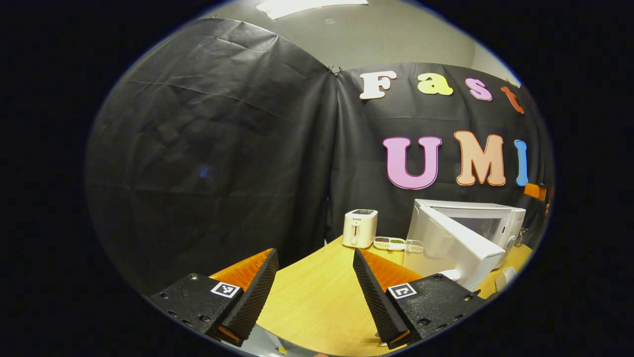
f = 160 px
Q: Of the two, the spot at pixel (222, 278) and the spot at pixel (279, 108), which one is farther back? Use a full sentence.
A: Looking at the spot at pixel (222, 278) and the spot at pixel (279, 108), the one further back is the spot at pixel (279, 108).
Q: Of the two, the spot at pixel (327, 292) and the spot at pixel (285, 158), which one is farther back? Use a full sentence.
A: Looking at the spot at pixel (327, 292) and the spot at pixel (285, 158), the one further back is the spot at pixel (285, 158).
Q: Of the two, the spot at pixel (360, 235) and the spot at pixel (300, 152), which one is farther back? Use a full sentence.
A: Looking at the spot at pixel (360, 235) and the spot at pixel (300, 152), the one further back is the spot at pixel (300, 152).
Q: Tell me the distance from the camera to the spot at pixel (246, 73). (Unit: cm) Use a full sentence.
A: The spot at pixel (246, 73) sits 43.7 cm from the camera.
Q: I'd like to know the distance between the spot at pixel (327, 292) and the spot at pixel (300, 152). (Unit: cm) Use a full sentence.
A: The actual distance between the spot at pixel (327, 292) and the spot at pixel (300, 152) is close to 61.0 cm.
